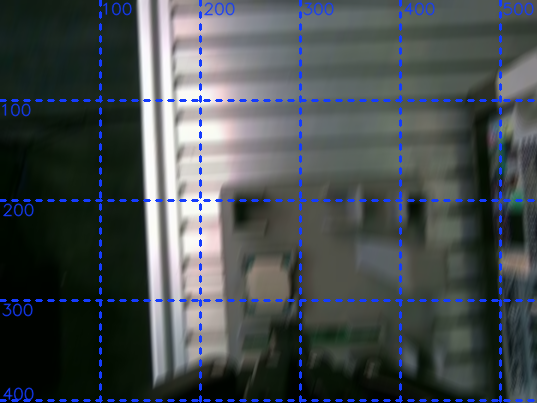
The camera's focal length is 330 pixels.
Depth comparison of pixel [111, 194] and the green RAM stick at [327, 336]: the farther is pixel [111, 194].
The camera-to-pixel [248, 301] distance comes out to 34.0 cm.
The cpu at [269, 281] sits 33.5 cm from the camera.
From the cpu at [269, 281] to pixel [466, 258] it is 21.7 cm.
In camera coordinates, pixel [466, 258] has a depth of 35.9 cm.
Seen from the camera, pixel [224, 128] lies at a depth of 36.2 cm.
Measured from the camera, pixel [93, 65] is 122.7 cm away.
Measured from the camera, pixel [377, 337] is 32.6 cm away.
